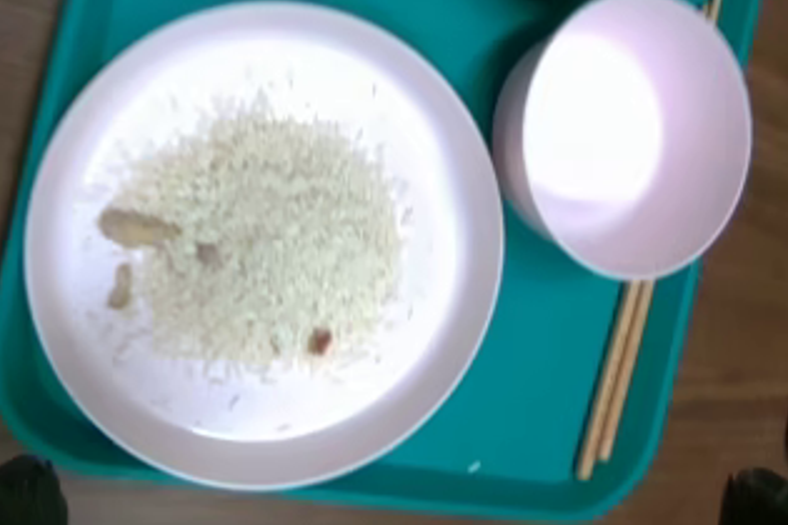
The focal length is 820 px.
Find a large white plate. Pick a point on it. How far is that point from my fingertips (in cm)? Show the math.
Where the fingertips would meet: at (388, 500), depth ≈ 9.5 cm
Large white plate: at (238, 431), depth ≈ 32.2 cm
Ahead = object depth - fingertip depth = 32.2 - 9.5 = 22.7 cm
Right of the fingertips ≈ -6.1 cm
Down from the fingertips ≈ 5.3 cm
Distance = √(ahead² + right² + down²) = √(22.7² + (-6.1)² + 5.3²) = 24.1 cm
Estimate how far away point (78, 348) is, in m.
0.292
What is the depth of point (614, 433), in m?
0.395
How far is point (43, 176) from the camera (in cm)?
27.8
